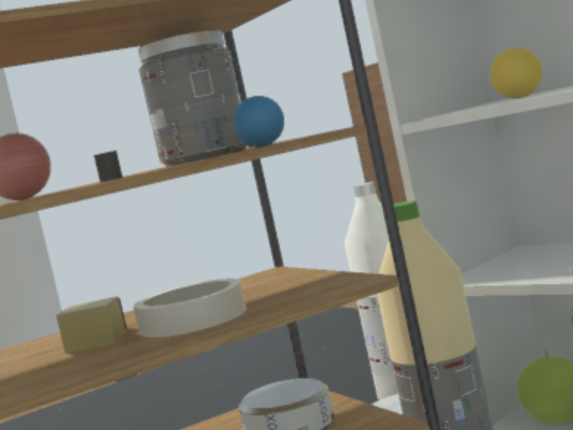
How much greater is the camera distance to the surface at x=523, y=374 than to the block located at x=90, y=324?
[A] 12.5 inches [B] 6.3 inches [C] 8.9 inches [D] 17.6 inches
Answer: [A] 12.5 inches
Tell me how far into the scene the surface at x=463, y=399 sits, measured from the camera.
[A] 78.2 inches [B] 34.3 inches [C] 118.0 inches [D] 51.8 inches
Answer: [B] 34.3 inches
what is distance of the surface at x=50, y=41 to the camera
[A] 28.0 inches [B] 89.7 inches [C] 41.3 inches [D] 60.9 inches
Answer: [A] 28.0 inches
Compute the depth of the surface at x=273, y=395 in camera coordinates.
[A] 31.7 inches [B] 17.3 inches [C] 5.2 inches [D] 9.4 inches
Answer: [A] 31.7 inches
Is it the case that the surface at x=364, y=233 lies farther from the camera than the surface at x=298, y=279?
[A] No [B] Yes
Answer: [B] Yes
